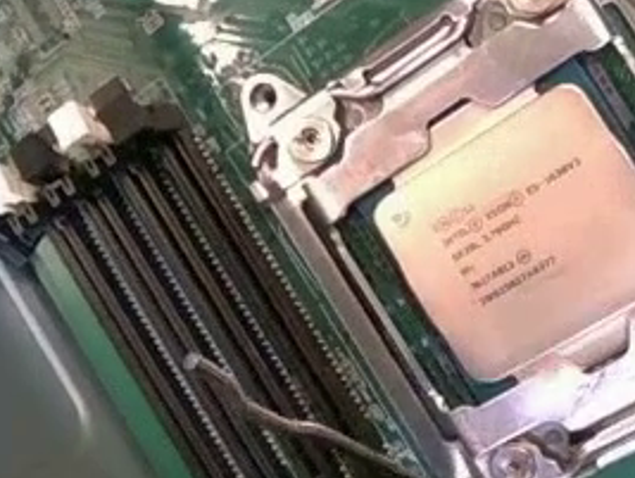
Check whether the distance from the camera to the cpu at pixel (533,231) exceeds 26 cm. True or false?
false
Which is nearer in depth, the spot at (74,5) or the spot at (479,15)? Reply in plain English.
The spot at (479,15) is in front.
From this vantage point, how far off is the spot at (583,403)? No need to be exact. Reply in plain English.
It's 16 cm away.
